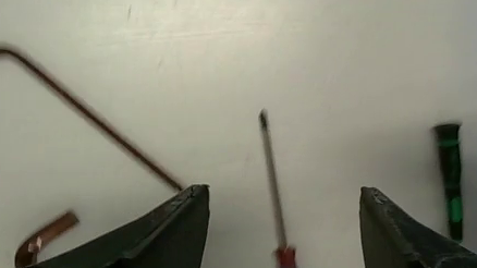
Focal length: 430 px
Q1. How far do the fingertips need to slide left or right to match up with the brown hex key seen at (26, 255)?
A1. 6.4 inches to the left, more or less.

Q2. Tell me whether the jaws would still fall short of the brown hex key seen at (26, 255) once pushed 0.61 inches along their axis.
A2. yep

